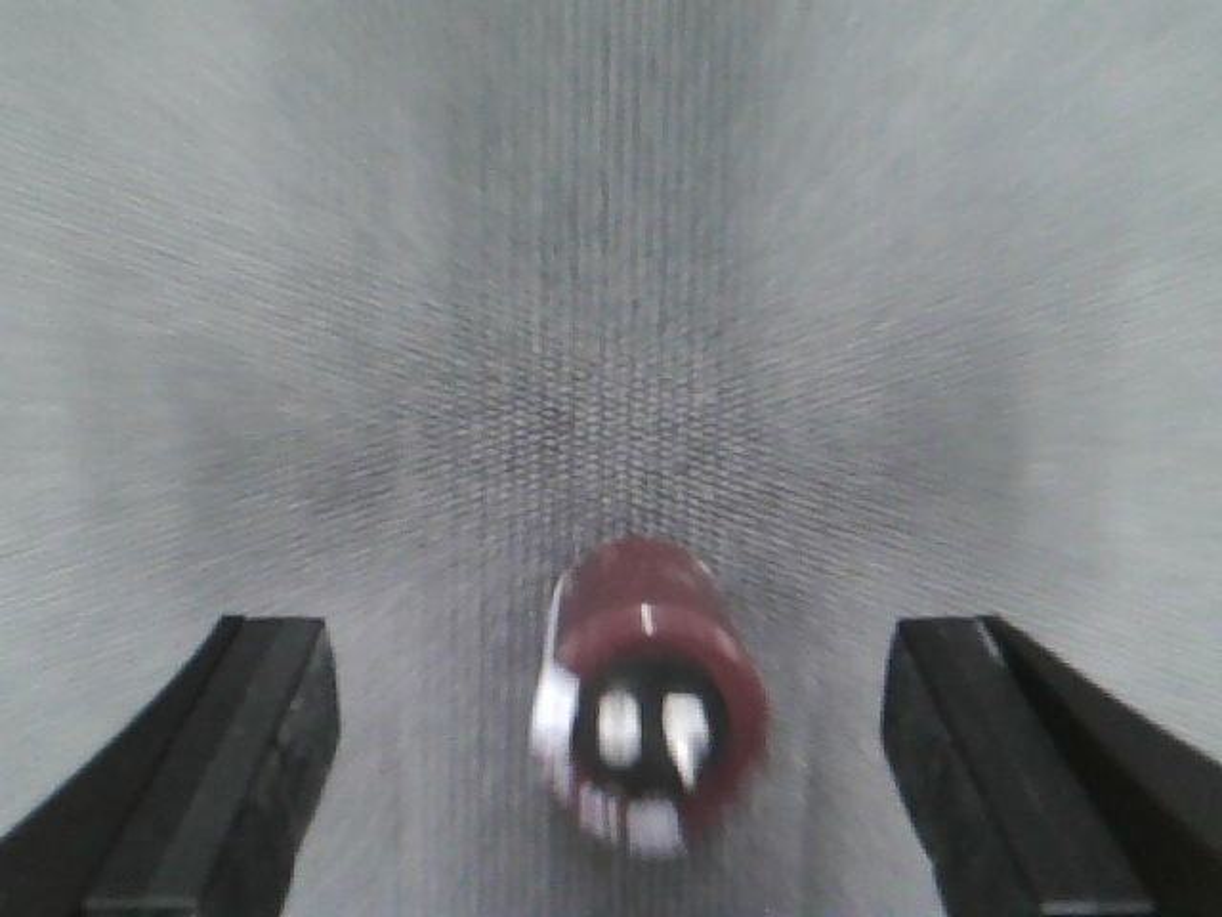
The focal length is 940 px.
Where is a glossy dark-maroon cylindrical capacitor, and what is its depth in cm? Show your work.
Pixel: (652, 705)
Edges: (536, 750), (744, 650)
Apparent span = sqrt((744 - 536)**2 + (750 - 650)**2) = 231 px
Real span ~ 3.1 cm
Distance from the camera = focal length * real span / apparent span = 940 * 3.1 / 231 = 12.6 cm
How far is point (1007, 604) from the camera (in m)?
0.17
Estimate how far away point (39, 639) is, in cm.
16.2
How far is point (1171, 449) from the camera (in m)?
0.16
